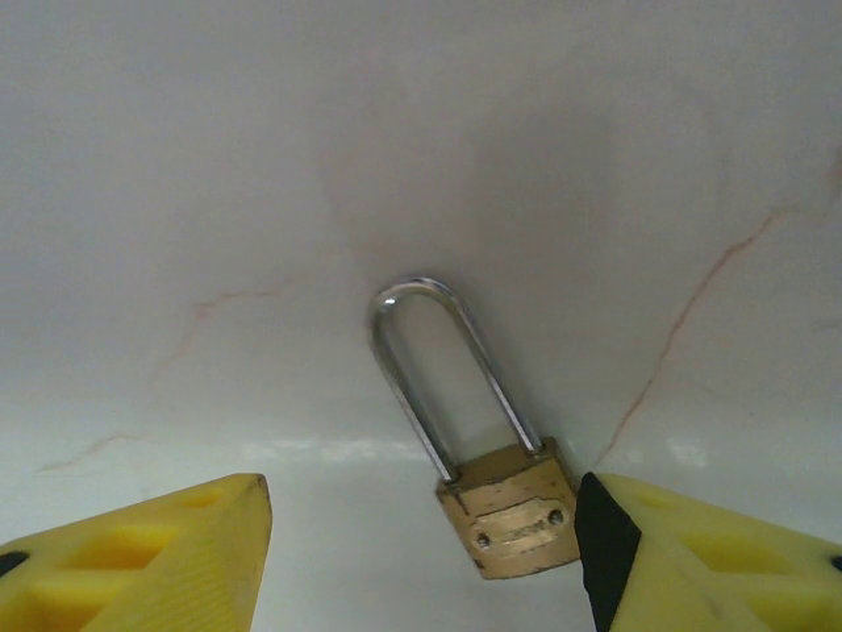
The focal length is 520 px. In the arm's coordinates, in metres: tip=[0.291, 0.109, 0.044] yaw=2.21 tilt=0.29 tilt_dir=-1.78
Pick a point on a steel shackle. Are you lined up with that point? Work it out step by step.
Steel shackle: at (428, 356)
Where the gripper would land: (451, 424)
Error right in the picture ≈ -0.006 m
Error up in the picture ≈ 0.017 m
Picture right, in the arm's axes = (cos(yaw), sin(yaw)) = (cos(2.21), sin(2.21)) = (-0.597, 0.803)
Picture up, in the arm's axes = (-sin(yaw), cos(yaw)) = (-0.803, -0.597)
Move = error right * picture right + error up * picture up = -0.006 * (-0.597, 0.803) + 0.017 * (-0.803, -0.597) = (-0.010, -0.015) m
Goal = tip + move = (0.291, 0.109) + (-0.010, -0.015) = (0.281, 0.094) m
Distance to move = sqrt((-0.010)^2 + (-0.015)^2) = 0.018 m
Lined up (within 0.02 m)? 0.018 < 0.02, so yes
